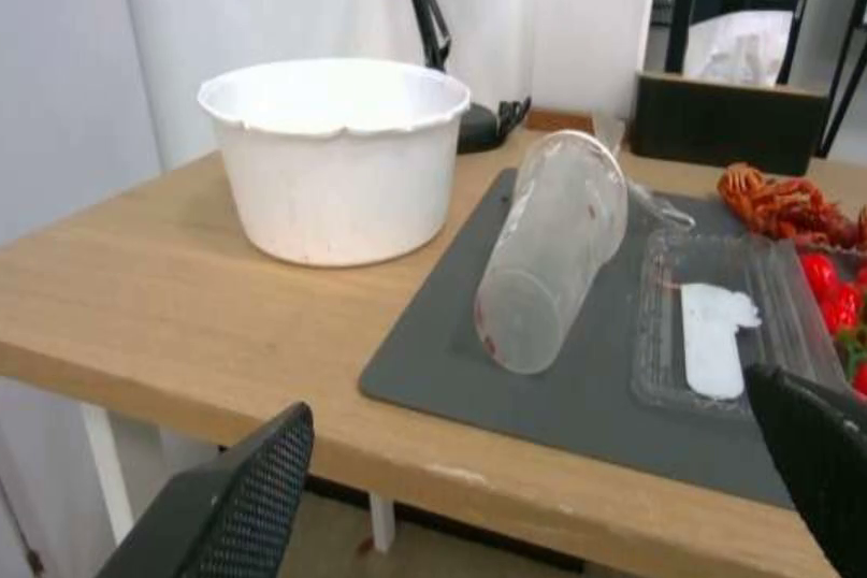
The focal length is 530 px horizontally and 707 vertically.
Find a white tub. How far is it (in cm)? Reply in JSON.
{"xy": [337, 147], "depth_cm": 36.8}
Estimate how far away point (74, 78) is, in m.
0.854
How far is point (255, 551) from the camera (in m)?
0.093
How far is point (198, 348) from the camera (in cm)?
33.8
